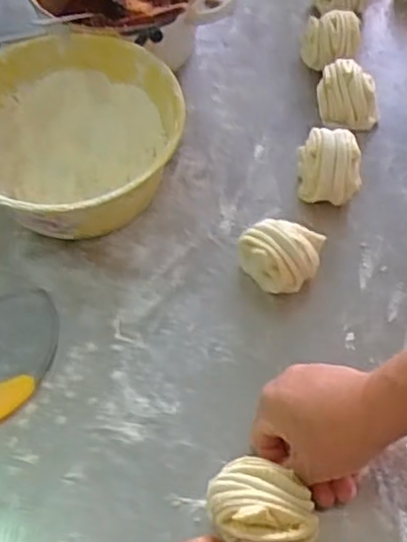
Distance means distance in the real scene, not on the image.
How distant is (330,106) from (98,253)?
27.0cm

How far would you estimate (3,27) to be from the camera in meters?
0.780

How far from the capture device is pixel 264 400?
0.496 m

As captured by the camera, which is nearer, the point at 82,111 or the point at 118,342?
the point at 118,342

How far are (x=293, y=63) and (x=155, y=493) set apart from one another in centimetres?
47.3

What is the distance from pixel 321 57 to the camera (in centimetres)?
72.0

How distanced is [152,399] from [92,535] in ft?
0.350

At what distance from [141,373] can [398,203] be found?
0.290 m

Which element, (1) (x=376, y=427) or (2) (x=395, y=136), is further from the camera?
(2) (x=395, y=136)

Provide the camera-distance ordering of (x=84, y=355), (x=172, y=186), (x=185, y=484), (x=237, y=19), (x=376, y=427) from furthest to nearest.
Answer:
(x=237, y=19), (x=172, y=186), (x=84, y=355), (x=185, y=484), (x=376, y=427)

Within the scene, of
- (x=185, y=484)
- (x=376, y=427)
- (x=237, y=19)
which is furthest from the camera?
(x=237, y=19)

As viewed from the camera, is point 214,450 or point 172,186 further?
point 172,186

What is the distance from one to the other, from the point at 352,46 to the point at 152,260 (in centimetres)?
32.0

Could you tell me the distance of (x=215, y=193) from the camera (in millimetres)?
652

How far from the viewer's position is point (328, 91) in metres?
0.669

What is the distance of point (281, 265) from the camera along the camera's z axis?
22.17 inches

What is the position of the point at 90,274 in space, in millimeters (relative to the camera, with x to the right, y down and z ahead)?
(-101, 3, 620)

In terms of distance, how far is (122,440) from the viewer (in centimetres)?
54.5

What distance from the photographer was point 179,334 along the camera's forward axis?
58.9 centimetres

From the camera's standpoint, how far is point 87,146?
0.670 metres

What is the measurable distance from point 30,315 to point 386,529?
1.095ft

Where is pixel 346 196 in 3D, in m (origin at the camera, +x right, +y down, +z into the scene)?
(0.132, -0.069, 0.627)

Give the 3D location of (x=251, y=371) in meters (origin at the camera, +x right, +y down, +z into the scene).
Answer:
(0.040, 0.083, 0.570)
